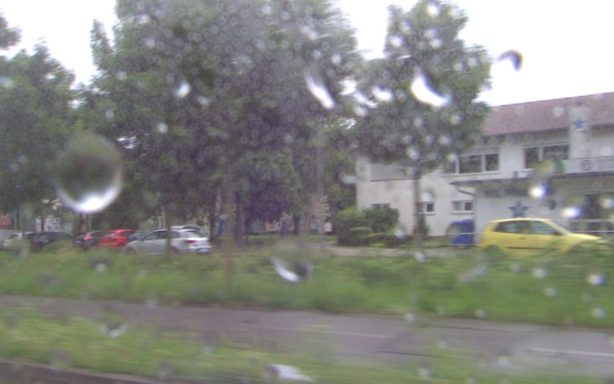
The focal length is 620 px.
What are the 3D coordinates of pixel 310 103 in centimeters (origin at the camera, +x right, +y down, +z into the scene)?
(5, -159, 1176)

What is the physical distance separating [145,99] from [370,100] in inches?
310

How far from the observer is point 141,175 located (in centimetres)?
2171

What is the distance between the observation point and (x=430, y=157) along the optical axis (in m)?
18.0

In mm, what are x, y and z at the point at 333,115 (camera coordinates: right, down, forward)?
(488, -1370, 11806)

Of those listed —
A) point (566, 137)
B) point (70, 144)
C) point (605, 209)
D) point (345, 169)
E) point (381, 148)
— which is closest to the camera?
point (70, 144)

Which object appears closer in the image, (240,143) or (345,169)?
(240,143)

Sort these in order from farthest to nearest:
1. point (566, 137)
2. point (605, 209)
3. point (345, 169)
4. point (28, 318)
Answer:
point (345, 169) > point (566, 137) > point (605, 209) > point (28, 318)

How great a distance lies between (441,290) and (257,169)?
26121mm

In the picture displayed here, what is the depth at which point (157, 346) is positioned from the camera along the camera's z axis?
6525mm

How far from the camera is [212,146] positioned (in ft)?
71.6

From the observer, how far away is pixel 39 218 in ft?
200

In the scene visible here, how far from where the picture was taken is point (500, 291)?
9.05 metres

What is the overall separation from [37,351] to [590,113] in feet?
106

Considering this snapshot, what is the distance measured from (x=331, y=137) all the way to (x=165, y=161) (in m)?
5.92

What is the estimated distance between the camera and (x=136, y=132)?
2415cm

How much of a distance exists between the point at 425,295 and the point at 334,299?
1.46m

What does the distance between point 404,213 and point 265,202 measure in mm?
9396

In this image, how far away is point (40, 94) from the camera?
17.6m

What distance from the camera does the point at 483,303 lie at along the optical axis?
9.07 m

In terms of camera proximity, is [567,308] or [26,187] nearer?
[567,308]

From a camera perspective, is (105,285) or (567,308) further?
(105,285)

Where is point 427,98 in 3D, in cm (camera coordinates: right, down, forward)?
(306, -229, 1636)
